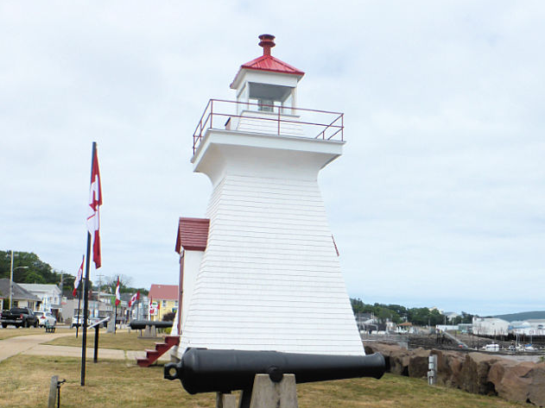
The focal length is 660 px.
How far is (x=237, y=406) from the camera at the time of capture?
30.6ft

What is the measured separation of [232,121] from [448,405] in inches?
405

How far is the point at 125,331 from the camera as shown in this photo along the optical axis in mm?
55512

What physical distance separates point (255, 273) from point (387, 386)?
458 centimetres

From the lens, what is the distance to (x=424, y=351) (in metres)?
18.6

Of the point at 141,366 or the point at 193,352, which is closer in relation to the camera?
the point at 193,352

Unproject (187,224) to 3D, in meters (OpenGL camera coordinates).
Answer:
(-2.51, -0.63, -19.88)

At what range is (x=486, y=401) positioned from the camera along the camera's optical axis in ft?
42.2

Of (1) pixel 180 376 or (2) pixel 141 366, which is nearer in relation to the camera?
(1) pixel 180 376

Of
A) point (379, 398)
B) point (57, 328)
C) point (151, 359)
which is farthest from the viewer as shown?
point (57, 328)

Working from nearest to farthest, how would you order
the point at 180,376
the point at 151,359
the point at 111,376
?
the point at 180,376
the point at 111,376
the point at 151,359

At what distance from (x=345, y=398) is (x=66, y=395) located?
5295mm

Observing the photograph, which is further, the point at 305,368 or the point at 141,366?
the point at 141,366

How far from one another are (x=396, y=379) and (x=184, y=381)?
397 inches

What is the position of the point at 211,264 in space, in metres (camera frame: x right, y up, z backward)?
(-1.59, -1.59, -17.33)

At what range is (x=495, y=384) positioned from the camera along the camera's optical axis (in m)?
13.6

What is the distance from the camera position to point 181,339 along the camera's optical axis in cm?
1728

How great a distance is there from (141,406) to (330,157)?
9482mm

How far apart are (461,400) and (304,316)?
5389 millimetres

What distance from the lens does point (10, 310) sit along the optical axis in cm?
5042

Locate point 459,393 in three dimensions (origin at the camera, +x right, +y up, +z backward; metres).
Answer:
(4.13, -4.22, -14.15)

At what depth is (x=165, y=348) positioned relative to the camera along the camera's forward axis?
19124 mm

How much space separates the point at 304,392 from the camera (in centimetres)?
1378
